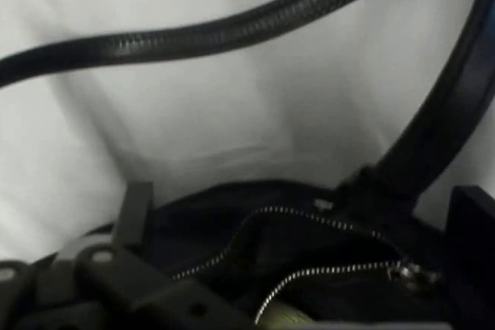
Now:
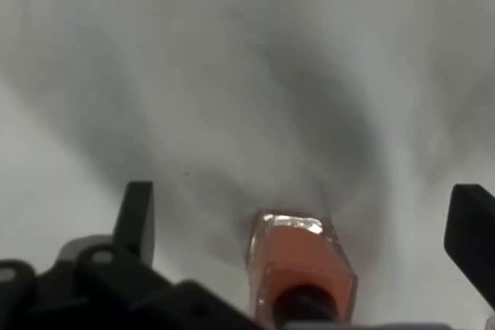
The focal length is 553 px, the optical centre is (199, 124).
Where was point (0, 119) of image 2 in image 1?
out of view
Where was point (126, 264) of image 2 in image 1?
on the gripper
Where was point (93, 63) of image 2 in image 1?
out of view
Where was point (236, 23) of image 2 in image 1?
out of view
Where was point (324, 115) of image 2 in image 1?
out of view
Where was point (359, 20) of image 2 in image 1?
out of view
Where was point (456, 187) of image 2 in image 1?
on the gripper
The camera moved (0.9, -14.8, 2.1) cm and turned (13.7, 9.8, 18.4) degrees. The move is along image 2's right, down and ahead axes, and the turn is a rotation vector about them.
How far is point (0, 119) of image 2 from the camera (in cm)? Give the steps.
Same point in image 1: out of view, so can't triangulate
Depth by eye ≈ 19.0 cm
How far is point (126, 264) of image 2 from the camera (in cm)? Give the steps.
Same point in image 1: it moves with the camera, so can't triangulate
Depth by eye ≈ 11.3 cm
